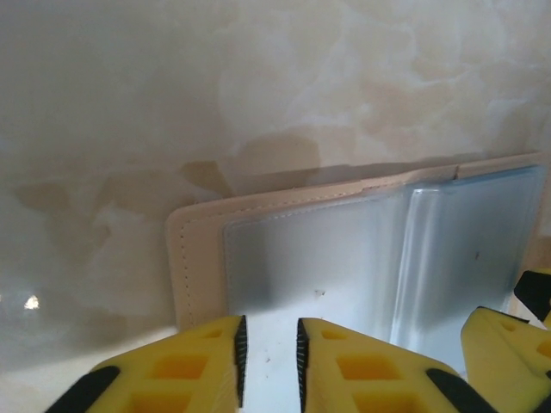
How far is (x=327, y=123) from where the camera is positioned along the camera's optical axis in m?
0.098

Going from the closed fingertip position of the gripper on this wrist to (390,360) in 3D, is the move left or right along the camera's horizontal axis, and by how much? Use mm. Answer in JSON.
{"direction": "right", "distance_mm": 23}

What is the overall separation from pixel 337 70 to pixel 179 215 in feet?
0.193

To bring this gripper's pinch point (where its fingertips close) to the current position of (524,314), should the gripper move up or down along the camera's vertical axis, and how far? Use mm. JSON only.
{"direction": "down", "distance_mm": 21}

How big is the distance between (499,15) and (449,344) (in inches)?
5.15

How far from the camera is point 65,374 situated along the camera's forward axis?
0.295 feet

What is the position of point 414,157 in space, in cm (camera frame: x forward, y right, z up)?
(11.5, 4.9, 1.7)

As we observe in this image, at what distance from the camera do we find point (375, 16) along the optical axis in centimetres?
9.3

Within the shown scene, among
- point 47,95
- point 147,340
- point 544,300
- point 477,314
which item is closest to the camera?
point 47,95

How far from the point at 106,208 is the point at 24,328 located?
36 mm

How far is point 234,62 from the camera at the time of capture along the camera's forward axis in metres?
0.082

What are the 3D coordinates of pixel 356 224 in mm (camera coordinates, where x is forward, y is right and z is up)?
(110, 28, -5)

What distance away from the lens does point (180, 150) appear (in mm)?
84

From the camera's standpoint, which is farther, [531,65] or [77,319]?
[531,65]

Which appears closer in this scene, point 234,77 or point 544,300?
point 234,77

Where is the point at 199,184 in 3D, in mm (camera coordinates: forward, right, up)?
(88, -18, 6)

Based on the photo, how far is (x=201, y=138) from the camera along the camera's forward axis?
85mm

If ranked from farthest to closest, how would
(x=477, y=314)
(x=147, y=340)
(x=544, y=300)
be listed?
(x=544, y=300)
(x=477, y=314)
(x=147, y=340)

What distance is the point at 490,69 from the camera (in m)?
0.116

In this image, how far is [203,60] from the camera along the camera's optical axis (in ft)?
0.261

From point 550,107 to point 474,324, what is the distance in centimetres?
9.3

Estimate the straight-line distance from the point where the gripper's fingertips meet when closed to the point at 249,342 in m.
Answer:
0.019

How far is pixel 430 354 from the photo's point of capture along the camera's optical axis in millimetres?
146

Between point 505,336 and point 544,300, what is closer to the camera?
point 505,336

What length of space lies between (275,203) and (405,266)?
59 mm

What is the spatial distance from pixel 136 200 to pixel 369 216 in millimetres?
71

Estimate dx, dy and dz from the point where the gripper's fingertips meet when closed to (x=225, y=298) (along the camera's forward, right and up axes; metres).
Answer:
(0.007, -0.014, 0.008)
